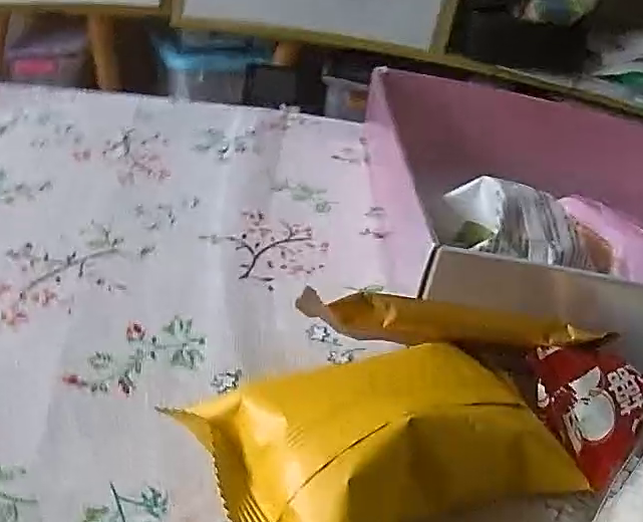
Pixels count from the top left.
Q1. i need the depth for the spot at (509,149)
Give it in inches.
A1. The depth is 16.5 in.

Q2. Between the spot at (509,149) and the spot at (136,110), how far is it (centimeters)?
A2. I'd say 20.8 cm.

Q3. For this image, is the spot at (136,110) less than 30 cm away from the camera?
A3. No

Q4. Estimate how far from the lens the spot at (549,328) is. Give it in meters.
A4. It's roughly 0.225 m from the lens.

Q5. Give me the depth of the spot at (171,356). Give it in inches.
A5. It's 9.7 in away.

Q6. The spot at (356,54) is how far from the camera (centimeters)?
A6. 109.2 cm from the camera.

